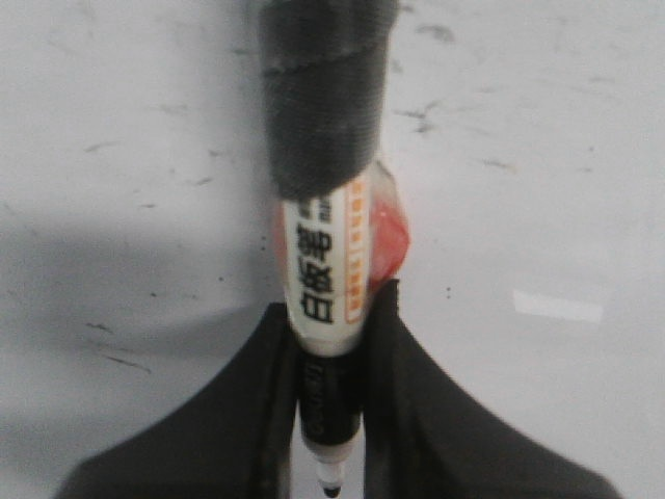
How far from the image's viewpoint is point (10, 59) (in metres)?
0.106

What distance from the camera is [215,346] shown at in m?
0.143

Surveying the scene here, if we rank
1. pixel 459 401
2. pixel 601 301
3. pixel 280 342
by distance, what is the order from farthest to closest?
pixel 601 301
pixel 280 342
pixel 459 401

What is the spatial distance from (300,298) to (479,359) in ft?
0.198

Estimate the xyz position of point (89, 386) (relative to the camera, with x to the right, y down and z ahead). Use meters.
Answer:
(-0.074, 0.049, 0.157)

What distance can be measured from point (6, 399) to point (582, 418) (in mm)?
175

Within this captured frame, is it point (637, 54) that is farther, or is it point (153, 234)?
point (153, 234)

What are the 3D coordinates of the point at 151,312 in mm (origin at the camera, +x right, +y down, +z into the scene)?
(-50, 23, 139)

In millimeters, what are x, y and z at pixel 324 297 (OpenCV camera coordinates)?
(-2, 14, 100)

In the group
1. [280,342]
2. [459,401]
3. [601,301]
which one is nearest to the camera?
[459,401]

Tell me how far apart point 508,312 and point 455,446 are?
6.8 cm

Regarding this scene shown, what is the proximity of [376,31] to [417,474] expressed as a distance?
6.5 cm

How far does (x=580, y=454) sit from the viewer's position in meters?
0.152

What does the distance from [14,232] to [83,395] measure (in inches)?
2.32

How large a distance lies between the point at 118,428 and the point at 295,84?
13.8cm

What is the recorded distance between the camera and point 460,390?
0.086 m

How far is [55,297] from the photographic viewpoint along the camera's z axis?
0.140 m

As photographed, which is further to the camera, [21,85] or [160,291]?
[160,291]

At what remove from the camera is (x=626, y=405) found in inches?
5.51

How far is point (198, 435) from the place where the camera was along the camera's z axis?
0.067 meters

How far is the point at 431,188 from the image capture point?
113mm

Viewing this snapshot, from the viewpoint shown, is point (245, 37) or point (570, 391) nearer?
point (245, 37)

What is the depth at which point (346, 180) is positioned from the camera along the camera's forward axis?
3.48 inches
